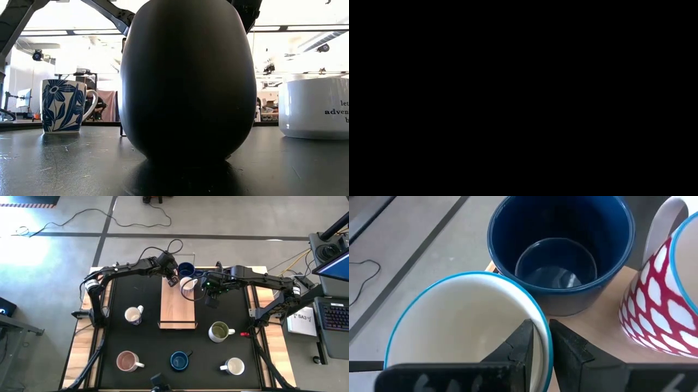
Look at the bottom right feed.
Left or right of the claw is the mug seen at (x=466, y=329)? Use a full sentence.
To center on the mug seen at (x=466, y=329), the arm must translate left.
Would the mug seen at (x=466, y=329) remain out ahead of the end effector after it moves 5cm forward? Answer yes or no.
no
